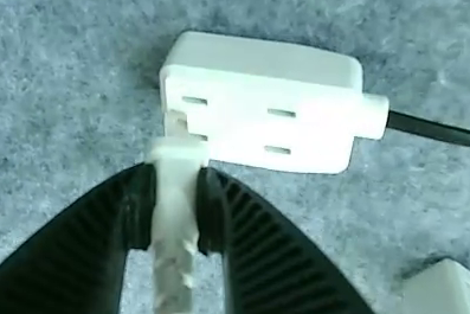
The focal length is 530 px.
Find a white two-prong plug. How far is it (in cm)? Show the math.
Location: (173, 234)
Edges: (150, 231), (198, 234)
Size in the image = sqrt((198 - 150)^2 + (234 - 231)^2) = 48 px
Physical size: about 1.1 cm
Depth = focal length * physical size / size in the image = 530 * 1.1 / 48 = 12.1 cm
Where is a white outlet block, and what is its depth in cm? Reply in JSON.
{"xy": [269, 109], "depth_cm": 13.1}
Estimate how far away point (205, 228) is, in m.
0.120
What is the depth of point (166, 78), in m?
0.131
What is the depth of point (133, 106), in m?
0.158
